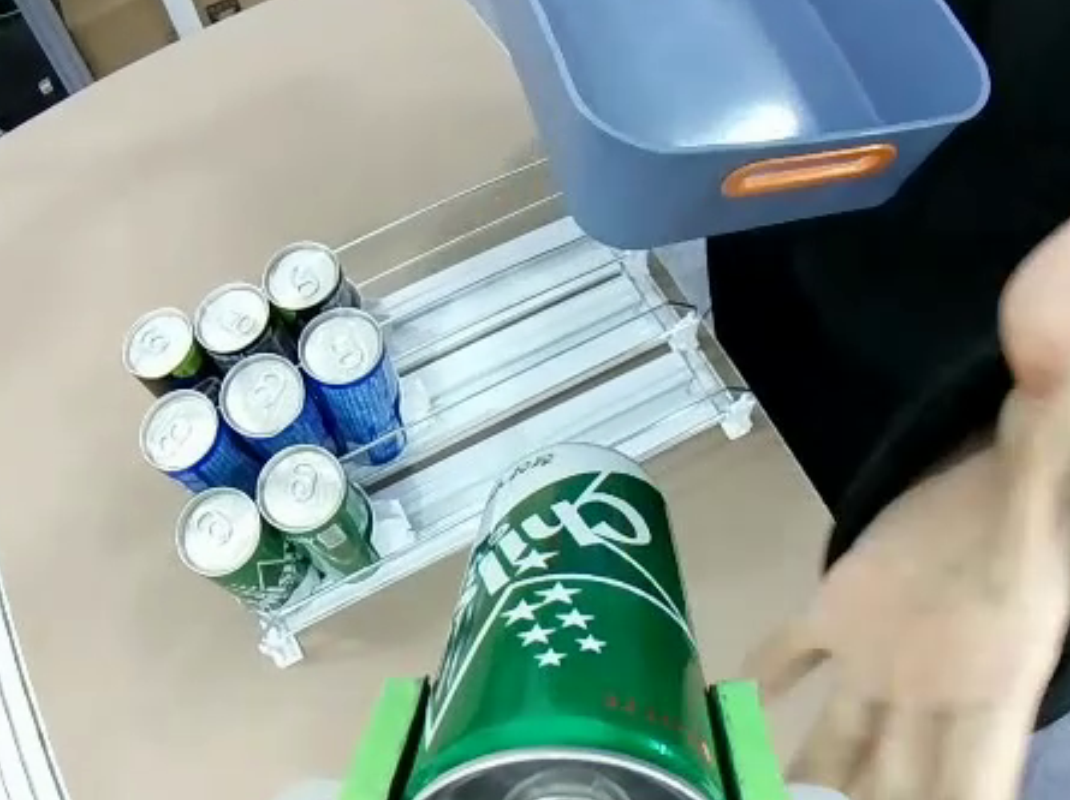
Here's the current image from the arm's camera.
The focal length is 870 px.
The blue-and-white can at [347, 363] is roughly 50mm across.
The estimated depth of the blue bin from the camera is 439mm.
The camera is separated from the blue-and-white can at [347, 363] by 499mm.
